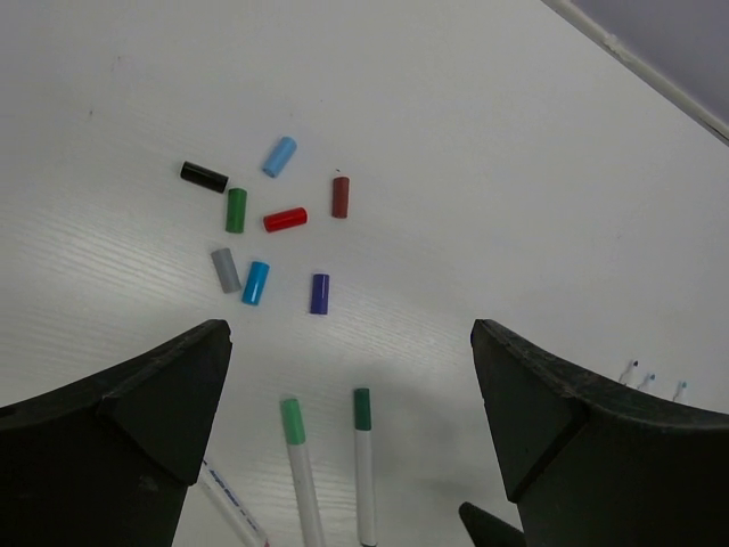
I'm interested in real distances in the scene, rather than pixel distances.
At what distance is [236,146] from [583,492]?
1.008ft

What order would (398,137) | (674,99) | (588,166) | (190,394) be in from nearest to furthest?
1. (190,394)
2. (398,137)
3. (588,166)
4. (674,99)

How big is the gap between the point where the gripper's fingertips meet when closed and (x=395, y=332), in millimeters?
215

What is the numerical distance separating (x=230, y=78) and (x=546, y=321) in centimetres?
34.5

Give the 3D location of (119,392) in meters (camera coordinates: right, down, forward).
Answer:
(-0.049, 0.022, 0.086)

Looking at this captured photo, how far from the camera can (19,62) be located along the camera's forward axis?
0.271 meters

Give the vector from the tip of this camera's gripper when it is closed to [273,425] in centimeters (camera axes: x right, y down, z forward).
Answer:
(-6.1, 8.8, 16.8)

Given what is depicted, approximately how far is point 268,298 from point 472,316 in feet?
0.587

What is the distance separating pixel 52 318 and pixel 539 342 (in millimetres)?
387

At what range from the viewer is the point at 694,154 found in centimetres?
54.0

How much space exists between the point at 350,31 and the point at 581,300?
0.331m

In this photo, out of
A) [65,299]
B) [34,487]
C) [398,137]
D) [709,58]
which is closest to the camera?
[34,487]

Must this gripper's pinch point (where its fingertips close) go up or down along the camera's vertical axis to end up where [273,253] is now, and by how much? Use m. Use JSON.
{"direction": "up", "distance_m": 0.035}

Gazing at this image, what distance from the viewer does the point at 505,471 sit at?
0.119 meters

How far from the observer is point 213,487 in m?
0.293

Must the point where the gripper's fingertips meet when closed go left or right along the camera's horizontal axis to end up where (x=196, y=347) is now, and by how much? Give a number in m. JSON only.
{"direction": "left", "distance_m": 0.041}

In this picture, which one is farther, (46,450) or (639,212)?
(639,212)

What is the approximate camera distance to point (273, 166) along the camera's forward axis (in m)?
0.323

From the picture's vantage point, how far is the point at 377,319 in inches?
14.00

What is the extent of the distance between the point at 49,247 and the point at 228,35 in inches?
7.52

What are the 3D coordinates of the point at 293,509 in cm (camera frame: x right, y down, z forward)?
(-5.4, 16.6, 31.9)

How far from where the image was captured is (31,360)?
0.263 metres

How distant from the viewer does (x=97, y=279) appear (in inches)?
11.00

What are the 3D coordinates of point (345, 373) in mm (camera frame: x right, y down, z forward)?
(-17, 71, 342)

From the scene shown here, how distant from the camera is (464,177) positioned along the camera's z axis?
15.69 inches

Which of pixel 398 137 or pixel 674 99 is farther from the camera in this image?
pixel 674 99

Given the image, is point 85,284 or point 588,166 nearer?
point 85,284
